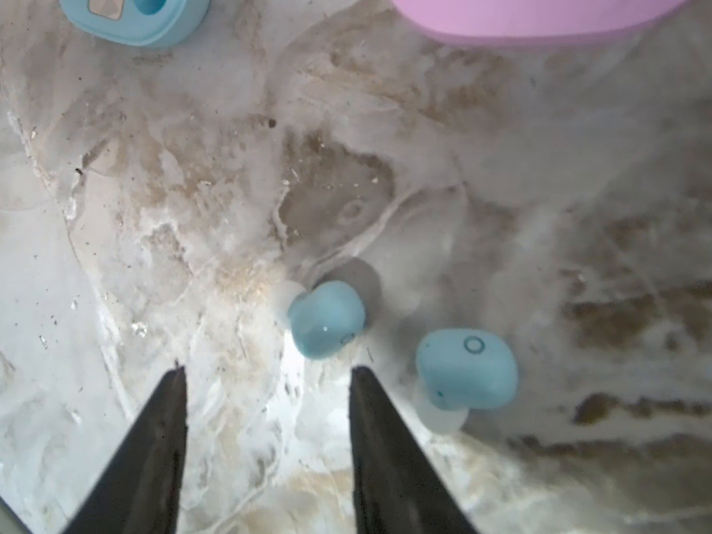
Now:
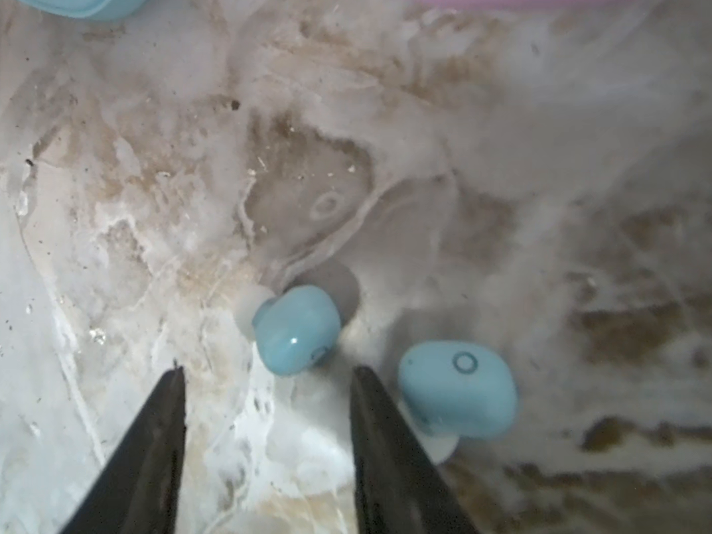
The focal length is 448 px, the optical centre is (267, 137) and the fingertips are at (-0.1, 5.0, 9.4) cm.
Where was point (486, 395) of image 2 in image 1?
[492, 374]
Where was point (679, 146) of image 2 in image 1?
[652, 164]
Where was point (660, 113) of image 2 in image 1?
[636, 136]
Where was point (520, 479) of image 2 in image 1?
[521, 450]
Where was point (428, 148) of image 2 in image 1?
[441, 163]
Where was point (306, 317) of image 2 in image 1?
[334, 309]
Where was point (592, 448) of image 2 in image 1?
[582, 421]
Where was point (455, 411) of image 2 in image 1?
[465, 387]
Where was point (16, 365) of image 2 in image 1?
[59, 357]
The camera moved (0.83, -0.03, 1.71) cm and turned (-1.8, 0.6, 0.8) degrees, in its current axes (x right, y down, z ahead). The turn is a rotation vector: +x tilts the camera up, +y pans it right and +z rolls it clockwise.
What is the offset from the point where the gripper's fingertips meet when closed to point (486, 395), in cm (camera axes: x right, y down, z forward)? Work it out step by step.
Match in image 1: (492, 374)
Lens distortion: small
Without the rotation = (492, 374) rotated by (1.8, -0.6, -0.8) degrees = (486, 352)
Disparity in y = 352 − 395 = -43 px
Pixels from centre = 352 − 137 = 215 px
Depth = (focal length × move down − pixels from centre × move ahead) ÷ disparity = (448 × (-0.03) − 215 × 1.71) ÷ (-43) = (-13.44 − 367.65) ÷ (-43) = -381.09 ÷ (-43) = 8.9 cm
Right of the camera ≈ 4.4 cm
Down from the camera ≈ 4.8 cm
Offset = (right, down, depth) − fingertips = (4.4, 4.8, 8.9) − (-0.1, 5.0, 9.4) = (4.5, -0.2, -0.5) cm
If I closed now, would that point be between the fingertips? maybe
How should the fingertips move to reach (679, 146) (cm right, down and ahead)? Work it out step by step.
Match in image 1: (652, 164)
Lens distortion: small
Without the rotation = (652, 164) rotated by (1.8, -0.6, -0.8) degrees = (644, 144)
Disparity in x = 644 − 679 = -35 px
Pixels from centre = 644 − 267 = 377 px
Depth = (focal length × move right − pixels from centre × move ahead) ÷ disparity = (448 × 0.83 − 377 × 1.71) ÷ (-35) = (371.84 − 644.67) ÷ (-35) = -272.83 ÷ (-35) = 7.8 cm
Right of the camera = (x − centre x) × depth ÷ focal length = (679 − 267) × 7.8 ÷ 448 = 7.2 cm
Down from the camera = (y − centre y) × depth ÷ focal length = (146 − 137) × 7.8 ÷ 448 = 0.2 cm
Offset = (right, down, depth) − fingertips = (7.2, 0.2, 7.8) − (-0.1, 5.0, 9.4) = (7.3, -4.8, -1.6) cm
If I closed now, would that point be between the fingertips? no
